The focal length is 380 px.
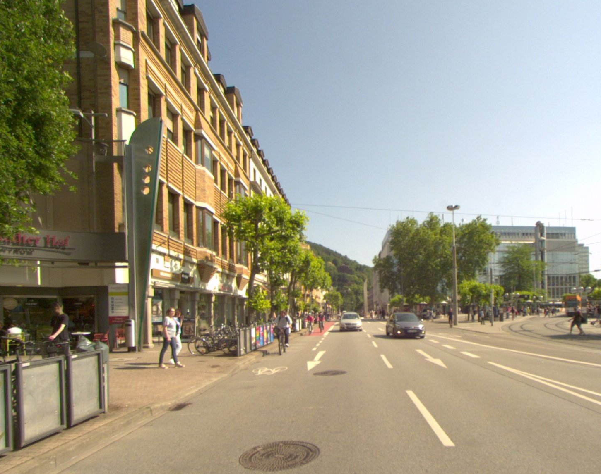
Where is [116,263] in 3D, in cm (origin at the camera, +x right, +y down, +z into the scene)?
(-669, 106, 1491)

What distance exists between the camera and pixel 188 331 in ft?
60.6

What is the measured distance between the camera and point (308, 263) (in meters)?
30.9

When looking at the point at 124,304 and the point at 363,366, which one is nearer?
the point at 363,366

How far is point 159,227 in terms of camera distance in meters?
18.3

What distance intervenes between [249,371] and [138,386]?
326 cm

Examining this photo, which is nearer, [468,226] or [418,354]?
[418,354]

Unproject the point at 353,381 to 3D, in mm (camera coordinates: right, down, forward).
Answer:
(1238, 3325, 8261)

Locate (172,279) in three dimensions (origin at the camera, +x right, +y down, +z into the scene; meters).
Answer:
(-5.90, 2.05, 18.44)

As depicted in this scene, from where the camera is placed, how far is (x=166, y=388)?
848 centimetres

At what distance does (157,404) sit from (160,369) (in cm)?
331

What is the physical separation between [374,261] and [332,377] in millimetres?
62369

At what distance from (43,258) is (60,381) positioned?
1126 centimetres

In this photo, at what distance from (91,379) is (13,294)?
13117mm

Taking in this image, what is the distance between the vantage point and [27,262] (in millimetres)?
14183

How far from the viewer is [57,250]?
578 inches

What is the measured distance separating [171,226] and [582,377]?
18070 millimetres

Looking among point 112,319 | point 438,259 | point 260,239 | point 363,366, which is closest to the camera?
point 363,366

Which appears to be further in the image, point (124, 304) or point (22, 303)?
point (22, 303)

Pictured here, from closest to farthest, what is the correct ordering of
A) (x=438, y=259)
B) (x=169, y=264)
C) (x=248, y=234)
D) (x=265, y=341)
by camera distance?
(x=265, y=341) → (x=169, y=264) → (x=248, y=234) → (x=438, y=259)

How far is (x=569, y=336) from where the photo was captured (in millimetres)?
19782

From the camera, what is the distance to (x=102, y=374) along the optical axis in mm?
5824

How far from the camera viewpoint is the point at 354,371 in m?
9.54
